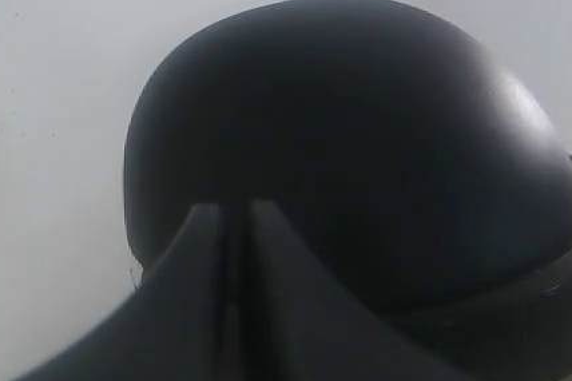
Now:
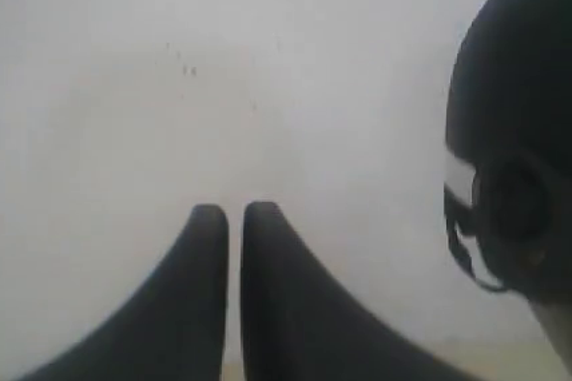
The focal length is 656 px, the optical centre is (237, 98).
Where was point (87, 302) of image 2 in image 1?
out of view
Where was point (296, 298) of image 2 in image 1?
on the gripper
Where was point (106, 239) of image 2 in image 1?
out of view
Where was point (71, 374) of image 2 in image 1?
on the gripper
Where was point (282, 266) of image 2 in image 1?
on the gripper
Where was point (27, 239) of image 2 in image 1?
out of view
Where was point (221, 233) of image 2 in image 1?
on the gripper
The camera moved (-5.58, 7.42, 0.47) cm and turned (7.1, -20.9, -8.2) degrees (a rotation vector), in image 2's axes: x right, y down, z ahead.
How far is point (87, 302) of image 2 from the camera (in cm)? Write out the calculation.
Same point in image 1: out of view, so can't triangulate
Estimated depth ≈ 63.5 cm
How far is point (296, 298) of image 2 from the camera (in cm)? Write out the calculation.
Same point in image 1: it moves with the camera, so can't triangulate
Estimated depth ≈ 8.2 cm
